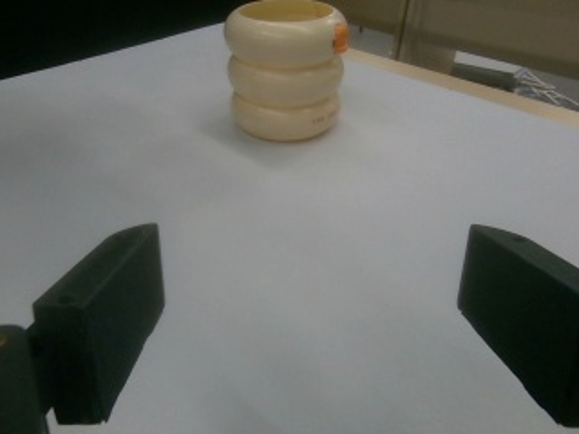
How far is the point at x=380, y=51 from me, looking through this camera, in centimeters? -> Approx. 161.8 cm.
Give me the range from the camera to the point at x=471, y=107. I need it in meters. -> Approx. 0.411 m.
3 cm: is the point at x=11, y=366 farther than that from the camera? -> Yep.
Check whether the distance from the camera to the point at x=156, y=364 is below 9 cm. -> Nope.
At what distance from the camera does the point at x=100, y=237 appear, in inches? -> Approx. 10.0 in.
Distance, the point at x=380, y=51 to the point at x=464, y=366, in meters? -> Approx. 1.635 m.
